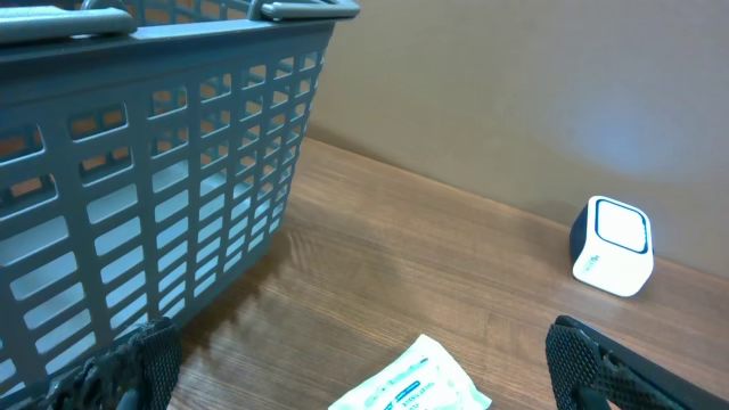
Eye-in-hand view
Prompt: Estimate how much forward motion is left before the fingertips draw even with the basket at (140, 231).
A) 6.7 cm B) 11.4 cm
Response: B) 11.4 cm

Prompt: The basket at (140, 231) sideways from the fingers: how far?
A) right by 13.0 cm B) left by 13.0 cm
Response: B) left by 13.0 cm

